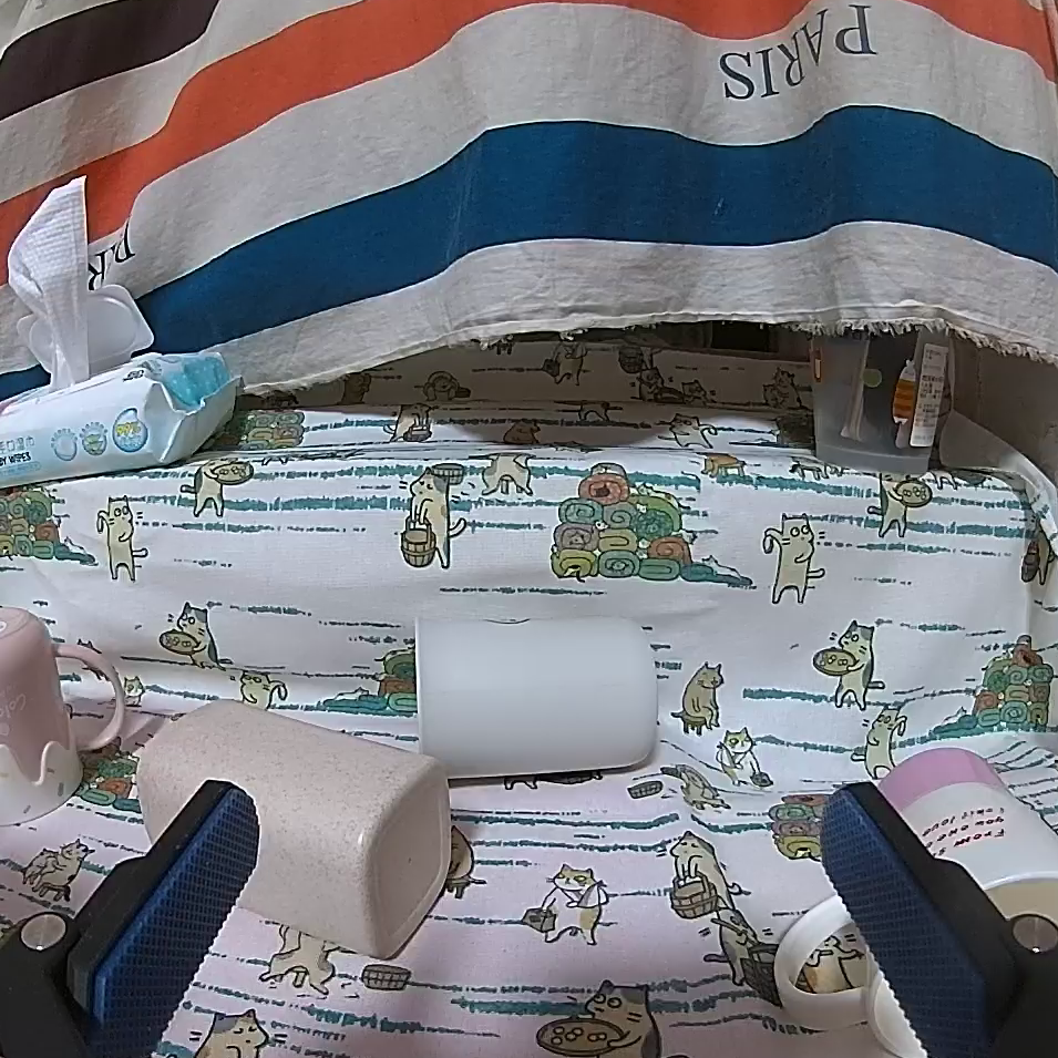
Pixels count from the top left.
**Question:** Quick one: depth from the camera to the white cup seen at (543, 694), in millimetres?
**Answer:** 300 millimetres.

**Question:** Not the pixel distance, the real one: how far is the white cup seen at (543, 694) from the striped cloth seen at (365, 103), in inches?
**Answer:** That's roughly 14.0 inches.

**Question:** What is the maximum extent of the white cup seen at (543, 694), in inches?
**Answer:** Best guess, 4.3 inches.

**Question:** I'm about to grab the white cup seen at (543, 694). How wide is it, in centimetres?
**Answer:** That'd be about 7.3 centimetres.

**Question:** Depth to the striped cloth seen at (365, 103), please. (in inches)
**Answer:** Somewhere near 12.7 inches.

